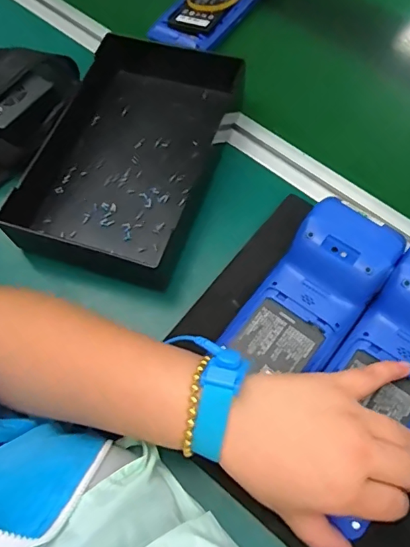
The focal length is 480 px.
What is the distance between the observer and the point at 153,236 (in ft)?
1.535

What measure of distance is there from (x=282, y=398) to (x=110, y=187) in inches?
11.50

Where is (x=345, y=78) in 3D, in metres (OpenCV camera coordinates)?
(0.220, -0.305, 0.743)

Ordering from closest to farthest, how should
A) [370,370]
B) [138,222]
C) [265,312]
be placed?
[370,370], [265,312], [138,222]

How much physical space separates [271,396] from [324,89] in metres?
0.596

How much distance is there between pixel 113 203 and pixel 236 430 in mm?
271

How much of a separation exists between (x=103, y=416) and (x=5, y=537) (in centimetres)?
10.9

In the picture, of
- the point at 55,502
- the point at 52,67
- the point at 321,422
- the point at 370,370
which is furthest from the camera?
the point at 52,67

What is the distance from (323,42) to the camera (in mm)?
708

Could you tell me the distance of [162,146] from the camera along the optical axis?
0.513 m

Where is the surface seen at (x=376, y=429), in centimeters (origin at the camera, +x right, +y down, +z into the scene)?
(11.0, 10.0, 31.1)

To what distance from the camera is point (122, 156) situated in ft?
1.660

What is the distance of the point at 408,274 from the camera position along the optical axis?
37.8cm

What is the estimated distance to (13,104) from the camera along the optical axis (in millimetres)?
489

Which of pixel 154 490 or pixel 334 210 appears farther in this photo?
pixel 334 210

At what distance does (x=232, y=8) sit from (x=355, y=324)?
1.398 feet

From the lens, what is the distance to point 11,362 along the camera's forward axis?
1.048 ft

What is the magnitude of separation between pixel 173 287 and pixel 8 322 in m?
0.158

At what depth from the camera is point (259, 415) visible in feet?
0.998

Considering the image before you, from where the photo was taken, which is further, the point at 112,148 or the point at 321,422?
the point at 112,148

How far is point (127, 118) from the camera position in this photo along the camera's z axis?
53.1cm

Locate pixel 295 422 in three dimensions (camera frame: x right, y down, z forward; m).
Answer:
(0.056, 0.092, 0.300)

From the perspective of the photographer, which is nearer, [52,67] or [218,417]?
[218,417]
